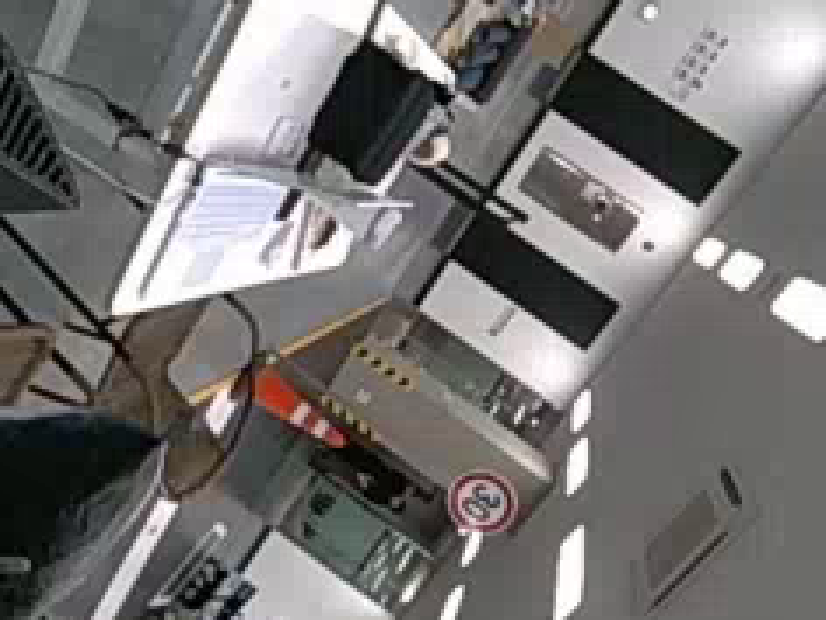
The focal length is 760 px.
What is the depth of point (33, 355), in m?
1.599
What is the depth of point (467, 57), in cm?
451.9
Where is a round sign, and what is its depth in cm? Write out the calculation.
Pixel: (481, 499)
Opposite edges: (449, 502), (516, 502)
Apparent size = 516 - 449 = 67 px
Actual size ≈ 45.7 cm
Distance = focal length * actual size / apparent size = 760 * 45.7 / 67 = 518.4 cm
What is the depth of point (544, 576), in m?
5.960
